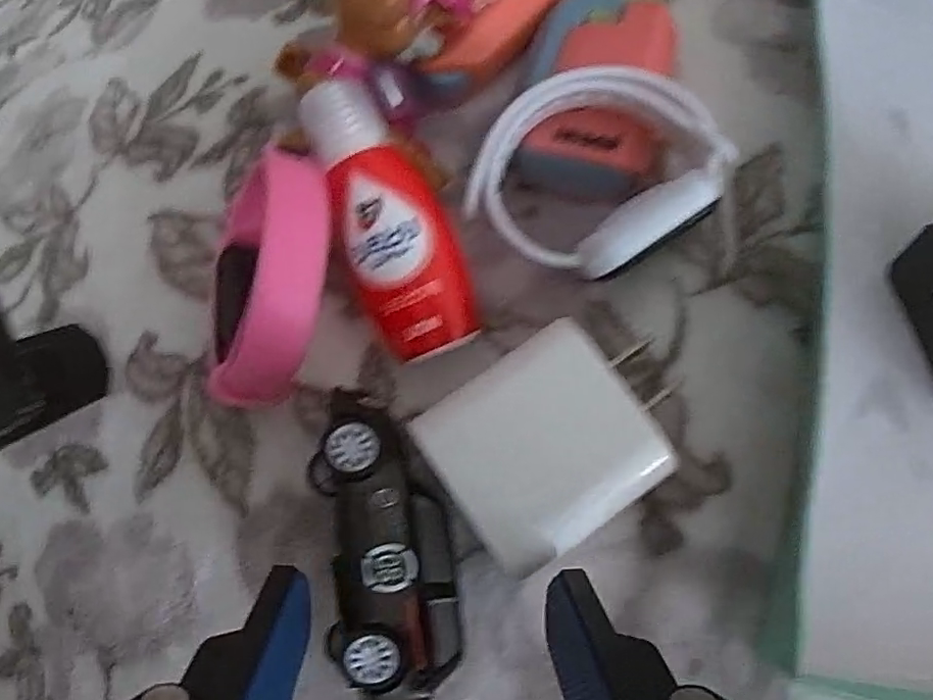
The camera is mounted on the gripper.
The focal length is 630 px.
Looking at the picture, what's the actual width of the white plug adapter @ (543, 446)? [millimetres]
42
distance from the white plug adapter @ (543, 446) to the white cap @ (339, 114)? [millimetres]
96
